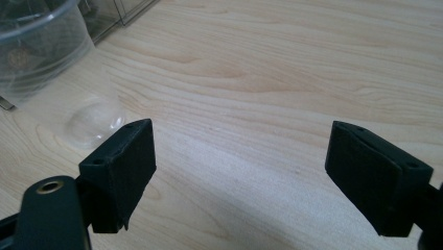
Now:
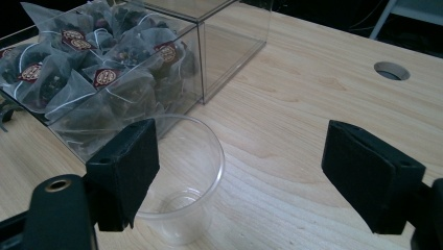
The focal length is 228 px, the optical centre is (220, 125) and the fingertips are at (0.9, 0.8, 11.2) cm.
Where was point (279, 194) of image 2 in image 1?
[201, 90]
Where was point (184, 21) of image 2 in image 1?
out of view
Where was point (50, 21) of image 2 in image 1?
out of view
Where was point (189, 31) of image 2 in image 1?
out of view
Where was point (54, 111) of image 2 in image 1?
out of view
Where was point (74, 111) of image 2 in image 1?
out of view
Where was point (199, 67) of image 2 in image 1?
out of view
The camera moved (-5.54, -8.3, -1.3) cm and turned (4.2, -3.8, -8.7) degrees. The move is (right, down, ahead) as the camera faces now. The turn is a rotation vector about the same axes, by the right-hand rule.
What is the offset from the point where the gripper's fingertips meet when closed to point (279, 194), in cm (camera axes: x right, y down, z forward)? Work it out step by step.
Match in image 1: (201, 90)
Lens distortion: small
With the camera's turn undone = (201, 90) rotated by (-4.2, 3.8, 8.7) degrees = (220, 106)
Disparity in y = 106 − 194 = -88 px
Pixels from centre = 106 − 125 = -19 px
Depth = (focal length × move down − pixels from centre × move ahead) / disparity = (228 × (-8.3) − (-19) × (-1.3)) / (-88) = (-1892.4 − 24.7) / (-88) = -1917.1 / (-88) = 21.8 cm
Right of the camera = (x − centre x) × depth / focal length = (279 − 220) × 21.8 / 228 = 5.6 cm
Down from the camera = (y − centre y) × depth / focal length = (194 − 125) × 21.8 / 228 = 6.6 cm
Offset = (right, down, depth) − fingertips = (5.6, 6.6, 21.8) − (0.9, 0.8, 11.2) = (4.7, 5.8, 10.6) cm
Is that point where the fingertips would close? no
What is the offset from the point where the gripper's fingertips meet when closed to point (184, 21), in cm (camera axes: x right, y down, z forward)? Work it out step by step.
Match in image 1: out of view, so can't triangulate
Depth by eye ≈ 22.1 cm
Right of the camera = (x − centre x) × depth / focal length = (184 − 220) × 22.1 / 228 = -3.5 cm
Down from the camera = (y − centre y) × depth / focal length = (21 − 125) × 22.1 / 228 = -10.1 cm
Offset = (right, down, depth) − fingertips = (-3.5, -10.1, 22.1) − (0.9, 0.8, 11.2) = (-4.4, -10.9, 10.9) cm
Is that point where the fingertips would close? no
